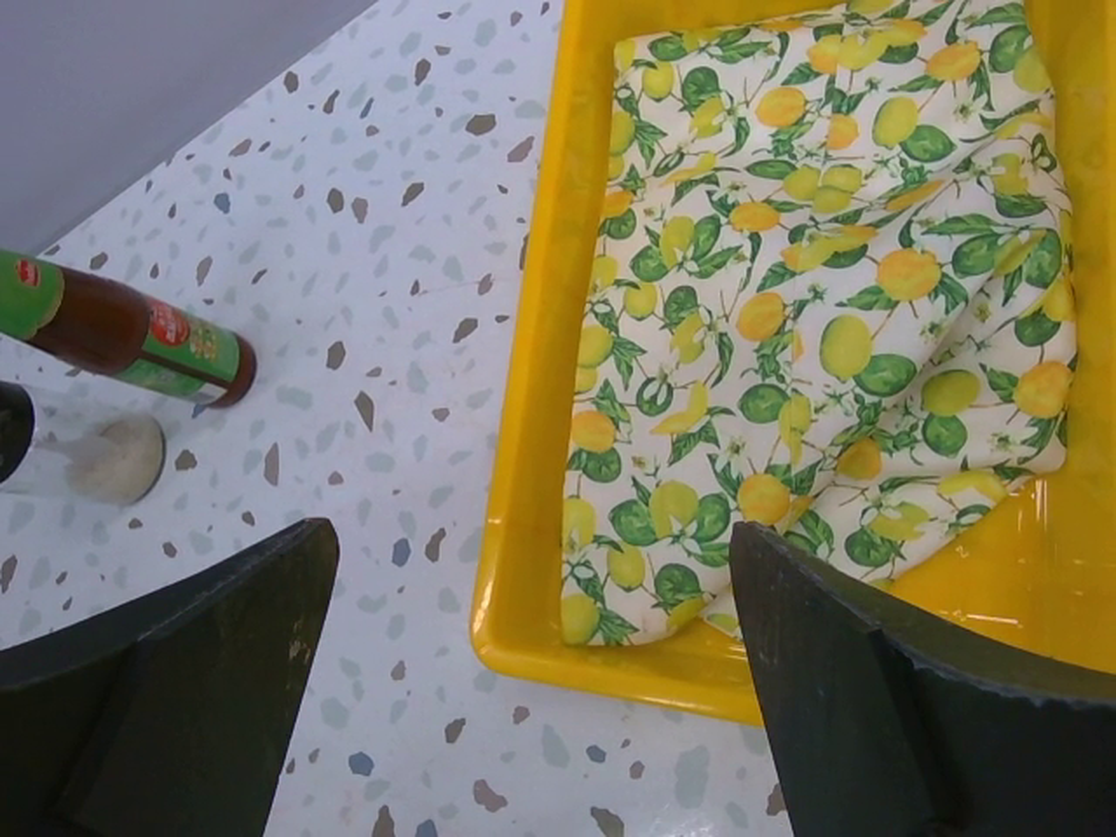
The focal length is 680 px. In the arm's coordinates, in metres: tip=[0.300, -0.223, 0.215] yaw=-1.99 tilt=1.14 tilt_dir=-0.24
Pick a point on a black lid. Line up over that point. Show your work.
Black lid: at (18, 410)
Going straight down, the gripper lands at: (674, 572)
Error right in the picture: about -0.352 m
Error up in the picture: about 0.088 m
Picture right, in the arm's axes = (cos(yaw), sin(yaw)) = (cos(-1.99), sin(-1.99)) = (-0.407, -0.913)
Picture up, in the arm's axes = (-sin(yaw), cos(yaw)) = (0.913, -0.407)
Move = error right * picture right + error up * picture up = -0.352 * (-0.407, -0.913) + 0.088 * (0.913, -0.407) = (0.224, 0.286) m
Goal = tip + move = (0.300, -0.223) + (0.224, 0.286) = (0.524, 0.063) m
Length of the move = sqrt(0.224^2 + 0.286^2) = 0.363 m
Lined up to begin with (within 0.02 m)? 0.363 >= 0.02, so no
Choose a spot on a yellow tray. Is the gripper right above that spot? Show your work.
Yellow tray: at (1029, 579)
Going straight down, the gripper lands at: (674, 572)
Error right in the picture: about 0.143 m
Error up in the picture: about -0.004 m
Picture right, in the arm's axes = (cos(yaw), sin(yaw)) = (cos(-1.99), sin(-1.99)) = (-0.407, -0.913)
Picture up, in the arm's axes = (-sin(yaw), cos(yaw)) = (0.913, -0.407)
Move = error right * picture right + error up * picture up = 0.143 * (-0.407, -0.913) + (-0.004) * (0.913, -0.407) = (-0.062, -0.129) m
Goal = tip + move = (0.300, -0.223) + (-0.062, -0.129) = (0.238, -0.352) m
Length of the move = sqrt((-0.062)^2 + (-0.129)^2) = 0.143 m
Lined up (within 0.02 m)? 0.143 >= 0.02, so no
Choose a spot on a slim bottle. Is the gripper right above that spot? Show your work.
Slim bottle: at (91, 321)
Going straight down, the gripper lands at: (674, 572)
Error right in the picture: about -0.283 m
Error up in the picture: about 0.126 m
Picture right, in the arm's axes = (cos(yaw), sin(yaw)) = (cos(-1.99), sin(-1.99)) = (-0.407, -0.913)
Picture up, in the arm's axes = (-sin(yaw), cos(yaw)) = (0.913, -0.407)
Move = error right * picture right + error up * picture up = -0.283 * (-0.407, -0.913) + 0.126 * (0.913, -0.407) = (0.230, 0.207) m
Goal = tip + move = (0.300, -0.223) + (0.230, 0.207) = (0.530, -0.016) m
Length of the move = sqrt(0.230^2 + 0.207^2) = 0.309 m
Lined up (within 0.02 m)? 0.309 >= 0.02, so no
